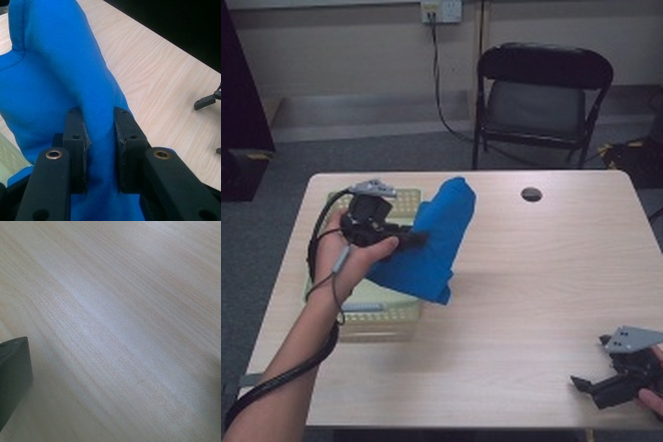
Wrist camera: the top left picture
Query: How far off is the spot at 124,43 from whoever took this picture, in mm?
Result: 504 mm.
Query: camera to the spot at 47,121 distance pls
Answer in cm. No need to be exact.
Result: 12 cm.
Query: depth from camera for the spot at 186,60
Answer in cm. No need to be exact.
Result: 54 cm.
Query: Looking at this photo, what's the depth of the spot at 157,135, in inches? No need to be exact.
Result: 15 in.
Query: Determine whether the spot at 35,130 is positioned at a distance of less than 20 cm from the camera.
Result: Yep.
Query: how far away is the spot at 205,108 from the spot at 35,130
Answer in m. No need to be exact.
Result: 0.42 m.
